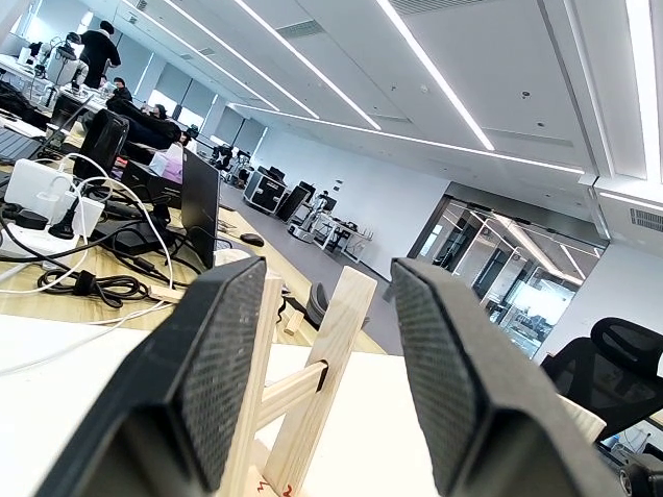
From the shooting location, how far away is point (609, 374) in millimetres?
1161

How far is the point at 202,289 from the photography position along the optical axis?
0.07m

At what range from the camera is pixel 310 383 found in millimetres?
249

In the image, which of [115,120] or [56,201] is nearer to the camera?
[56,201]

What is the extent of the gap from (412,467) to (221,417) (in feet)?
1.64

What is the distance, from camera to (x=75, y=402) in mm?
285

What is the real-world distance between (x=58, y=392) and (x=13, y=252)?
0.865ft

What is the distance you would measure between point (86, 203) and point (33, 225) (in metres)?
0.08

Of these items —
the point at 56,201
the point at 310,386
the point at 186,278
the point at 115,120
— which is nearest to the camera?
the point at 310,386

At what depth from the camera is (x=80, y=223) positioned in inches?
21.17

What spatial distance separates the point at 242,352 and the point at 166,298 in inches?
20.67

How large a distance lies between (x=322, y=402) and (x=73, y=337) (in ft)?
0.99

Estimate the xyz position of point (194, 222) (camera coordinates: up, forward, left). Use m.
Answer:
(0.066, 0.806, 0.350)

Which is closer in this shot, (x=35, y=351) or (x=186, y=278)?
(x=35, y=351)

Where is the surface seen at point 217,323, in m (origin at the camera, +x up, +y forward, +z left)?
(-0.015, 0.064, 0.023)

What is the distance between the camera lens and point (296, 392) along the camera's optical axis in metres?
0.23

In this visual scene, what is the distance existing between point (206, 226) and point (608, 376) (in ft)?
4.84

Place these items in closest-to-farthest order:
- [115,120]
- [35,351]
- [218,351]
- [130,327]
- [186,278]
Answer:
[218,351] → [35,351] → [130,327] → [186,278] → [115,120]

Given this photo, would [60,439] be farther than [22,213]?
No

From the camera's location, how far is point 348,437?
44.1cm

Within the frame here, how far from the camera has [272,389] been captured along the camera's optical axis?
21.5 centimetres

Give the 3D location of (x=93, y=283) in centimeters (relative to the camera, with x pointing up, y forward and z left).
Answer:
(-5.2, 45.6, 34.5)

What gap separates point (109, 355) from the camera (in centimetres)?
35.8
